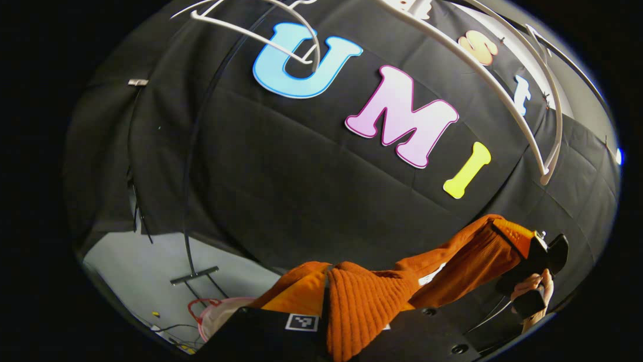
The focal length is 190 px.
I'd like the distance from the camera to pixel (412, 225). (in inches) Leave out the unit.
25.9

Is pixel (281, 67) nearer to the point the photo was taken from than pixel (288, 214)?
yes

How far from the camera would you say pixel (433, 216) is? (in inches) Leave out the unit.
25.4

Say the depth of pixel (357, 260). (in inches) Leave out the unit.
28.8

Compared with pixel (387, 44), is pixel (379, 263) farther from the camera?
yes

